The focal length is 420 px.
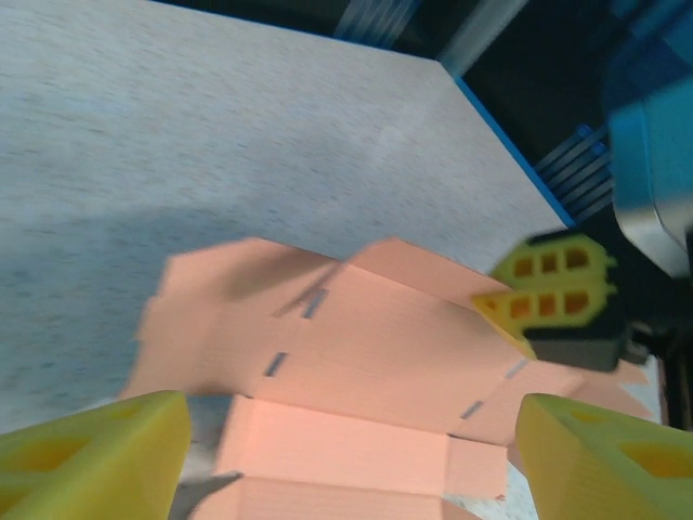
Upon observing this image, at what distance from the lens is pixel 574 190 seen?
69.4 cm

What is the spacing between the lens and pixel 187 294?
6.64 inches

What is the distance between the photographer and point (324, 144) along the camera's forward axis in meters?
0.426

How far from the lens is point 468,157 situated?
1.949 feet

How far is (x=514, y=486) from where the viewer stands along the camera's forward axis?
0.319 metres

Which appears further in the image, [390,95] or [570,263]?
[390,95]

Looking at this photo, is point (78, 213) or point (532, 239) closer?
point (532, 239)

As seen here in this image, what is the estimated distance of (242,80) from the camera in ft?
1.348

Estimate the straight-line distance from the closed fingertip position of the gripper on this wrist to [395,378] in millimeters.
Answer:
161

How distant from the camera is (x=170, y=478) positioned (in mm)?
86

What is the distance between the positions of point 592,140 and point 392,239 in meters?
0.648

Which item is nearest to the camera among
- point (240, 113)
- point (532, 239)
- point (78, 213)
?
point (532, 239)

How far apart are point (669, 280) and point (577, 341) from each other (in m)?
0.038

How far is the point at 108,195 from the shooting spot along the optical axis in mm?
270

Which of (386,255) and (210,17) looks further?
(210,17)

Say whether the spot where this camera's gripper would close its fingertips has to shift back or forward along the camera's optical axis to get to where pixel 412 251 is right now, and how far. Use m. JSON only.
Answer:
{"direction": "forward", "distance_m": 0.077}

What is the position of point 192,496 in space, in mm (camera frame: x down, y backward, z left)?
(118, -207, 77)

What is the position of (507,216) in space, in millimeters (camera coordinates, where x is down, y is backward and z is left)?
(-58, -562, -215)

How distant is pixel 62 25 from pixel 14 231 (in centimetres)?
19.7

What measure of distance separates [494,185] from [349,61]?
10.28 inches

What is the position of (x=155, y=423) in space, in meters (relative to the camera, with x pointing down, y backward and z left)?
(0.031, -0.079, 0.036)

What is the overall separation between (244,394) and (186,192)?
0.153 m

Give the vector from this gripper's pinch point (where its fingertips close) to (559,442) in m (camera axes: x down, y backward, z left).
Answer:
(-0.001, 0.017, -0.037)

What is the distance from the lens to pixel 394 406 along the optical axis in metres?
0.265

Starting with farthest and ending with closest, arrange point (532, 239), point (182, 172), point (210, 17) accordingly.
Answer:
point (210, 17) → point (182, 172) → point (532, 239)

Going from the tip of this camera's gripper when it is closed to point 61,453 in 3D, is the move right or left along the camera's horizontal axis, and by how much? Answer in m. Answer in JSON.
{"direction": "left", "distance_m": 0.050}

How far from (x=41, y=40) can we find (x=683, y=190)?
0.396m
